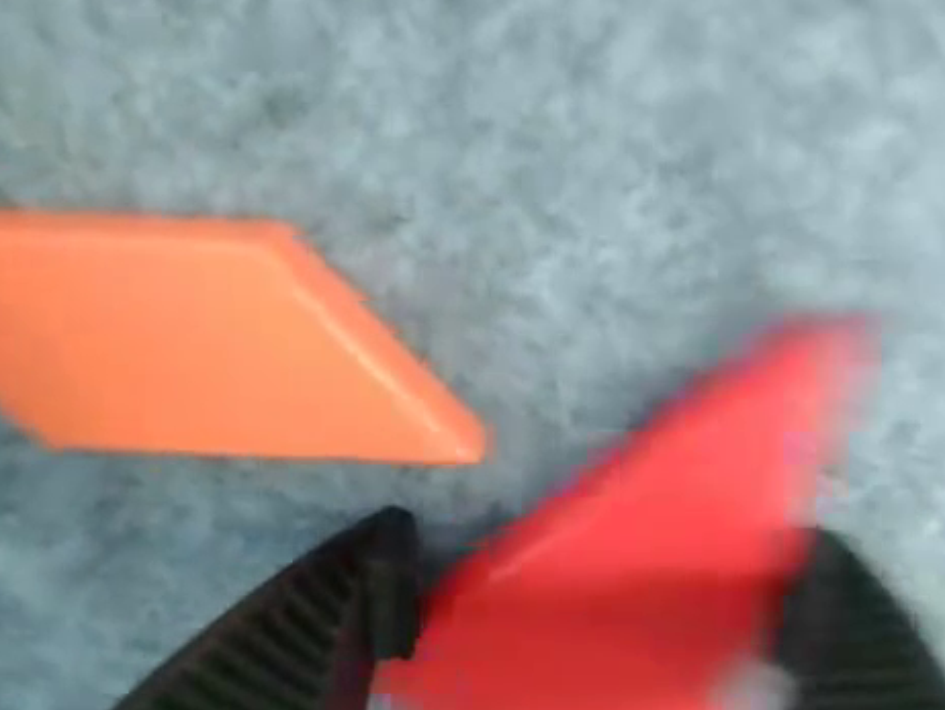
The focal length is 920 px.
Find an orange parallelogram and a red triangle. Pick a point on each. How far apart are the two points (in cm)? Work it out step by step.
Orange parallelogram: at (140, 336), depth ~ 9.9 cm
Red triangle: at (684, 487), depth ~ 10.4 cm
Difference in the image plane ~ 6.2 cm
Depth difference = 10.4 - 9.9 = 0.5 cm
Distance = sqrt(difference in the image plane**2 + depth difference**2) = sqrt(6.2**2 + 0.5**2) = 6.2 cm
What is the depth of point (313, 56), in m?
0.10
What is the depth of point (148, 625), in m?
0.12
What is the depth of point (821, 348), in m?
0.10
